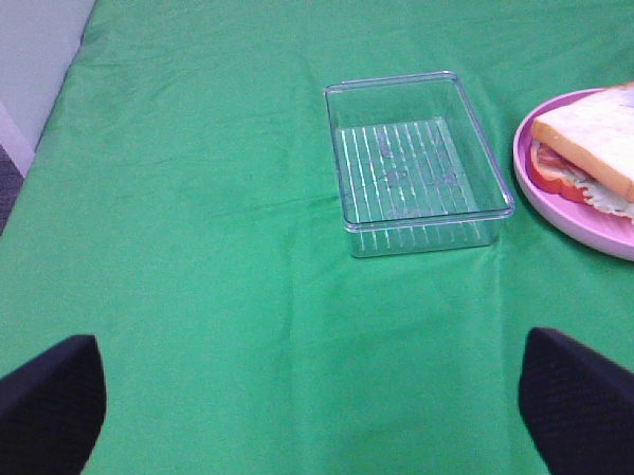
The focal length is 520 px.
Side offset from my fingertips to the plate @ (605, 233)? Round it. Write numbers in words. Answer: twenty-four centimetres to the right
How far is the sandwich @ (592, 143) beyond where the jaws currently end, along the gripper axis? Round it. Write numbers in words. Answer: thirty-three centimetres
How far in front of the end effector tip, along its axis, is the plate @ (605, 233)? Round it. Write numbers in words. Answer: thirty centimetres
